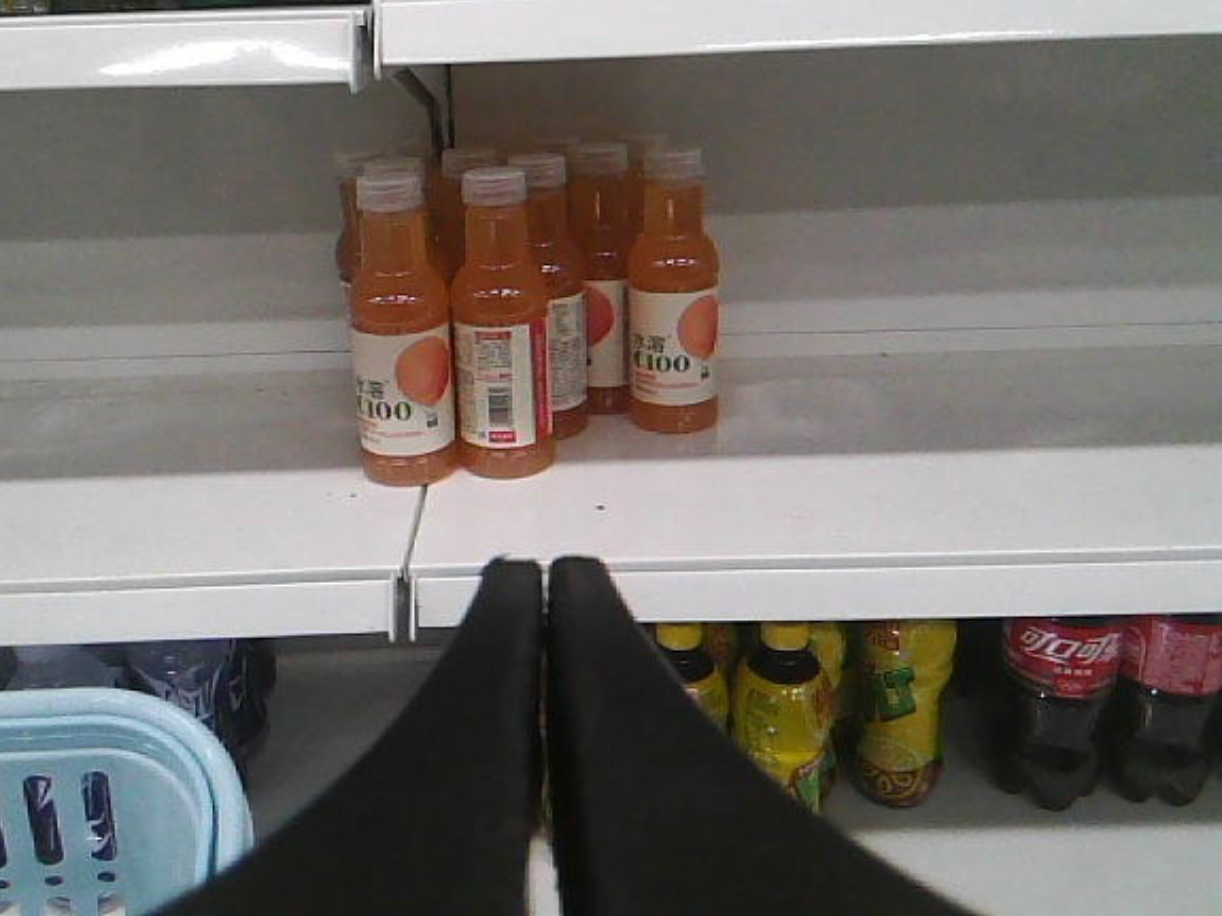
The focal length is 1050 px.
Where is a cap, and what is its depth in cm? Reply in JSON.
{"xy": [487, 188], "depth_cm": 63.8}
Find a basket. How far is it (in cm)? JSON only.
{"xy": [39, 800], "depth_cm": 32.6}
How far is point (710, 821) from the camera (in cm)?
6.8
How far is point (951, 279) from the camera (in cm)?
87.1
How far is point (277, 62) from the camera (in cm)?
48.2
